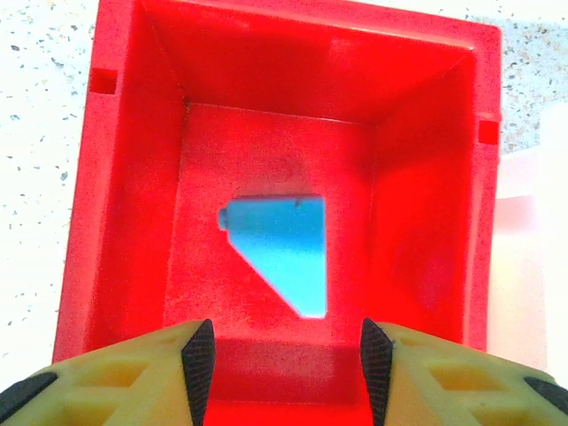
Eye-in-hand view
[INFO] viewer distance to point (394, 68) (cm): 12
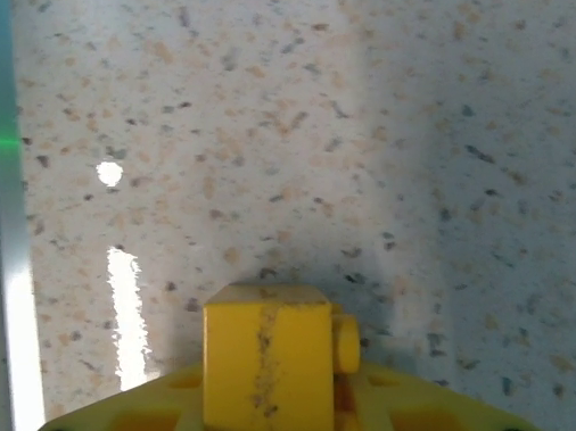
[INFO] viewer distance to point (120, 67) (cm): 10
